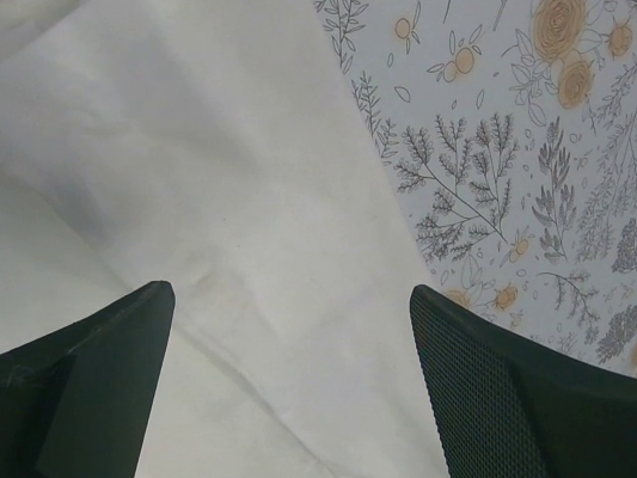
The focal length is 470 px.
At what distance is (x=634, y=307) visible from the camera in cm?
42.5

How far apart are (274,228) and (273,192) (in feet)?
0.060

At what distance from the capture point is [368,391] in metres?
0.302

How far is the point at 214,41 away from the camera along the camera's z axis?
0.586ft

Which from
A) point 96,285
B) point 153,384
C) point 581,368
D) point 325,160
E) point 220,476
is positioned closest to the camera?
point 581,368

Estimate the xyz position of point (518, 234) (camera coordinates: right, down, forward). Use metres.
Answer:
(0.129, -0.003, 0.310)

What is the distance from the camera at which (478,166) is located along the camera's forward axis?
0.885 ft

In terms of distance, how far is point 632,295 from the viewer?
415mm

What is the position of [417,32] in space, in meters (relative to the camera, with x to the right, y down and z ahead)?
(0.046, -0.096, 0.219)

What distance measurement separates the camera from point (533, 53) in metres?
0.256

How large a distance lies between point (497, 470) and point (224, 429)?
202 mm

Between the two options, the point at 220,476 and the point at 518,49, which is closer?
the point at 518,49

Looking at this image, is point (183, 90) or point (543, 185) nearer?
point (183, 90)

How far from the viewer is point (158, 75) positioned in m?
0.174

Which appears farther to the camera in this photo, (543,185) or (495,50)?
(543,185)

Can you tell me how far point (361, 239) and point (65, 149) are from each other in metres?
0.147

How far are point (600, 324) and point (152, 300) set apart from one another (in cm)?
40.5

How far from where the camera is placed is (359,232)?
0.248 meters

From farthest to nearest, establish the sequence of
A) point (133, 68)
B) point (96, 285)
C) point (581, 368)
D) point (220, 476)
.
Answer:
point (220, 476) → point (96, 285) → point (133, 68) → point (581, 368)

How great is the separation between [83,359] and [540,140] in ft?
0.915

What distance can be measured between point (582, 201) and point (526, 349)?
0.278 m

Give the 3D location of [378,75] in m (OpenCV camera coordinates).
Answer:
(0.027, -0.075, 0.218)

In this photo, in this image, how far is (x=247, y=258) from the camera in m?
0.223
